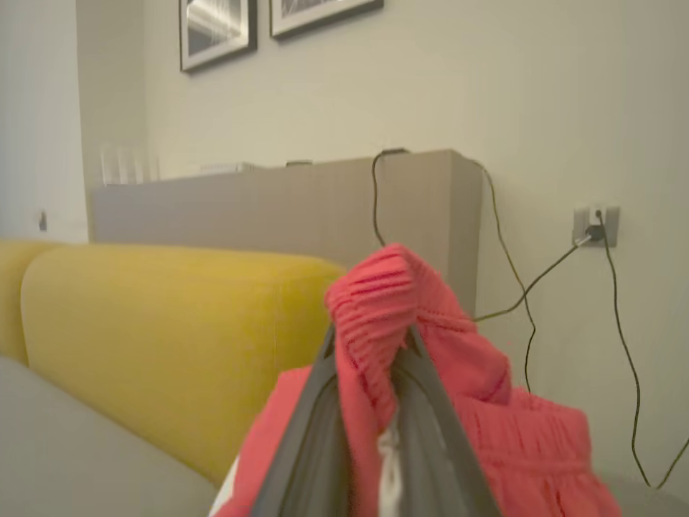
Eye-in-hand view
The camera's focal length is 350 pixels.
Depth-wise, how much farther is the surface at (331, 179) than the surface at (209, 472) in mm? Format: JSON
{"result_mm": 203}
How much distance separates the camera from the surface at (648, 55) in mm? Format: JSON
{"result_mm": 672}
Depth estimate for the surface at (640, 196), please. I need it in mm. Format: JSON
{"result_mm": 696}
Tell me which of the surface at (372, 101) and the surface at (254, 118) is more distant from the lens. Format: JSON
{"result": "surface at (254, 118)"}
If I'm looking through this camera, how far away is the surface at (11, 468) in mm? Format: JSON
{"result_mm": 533}
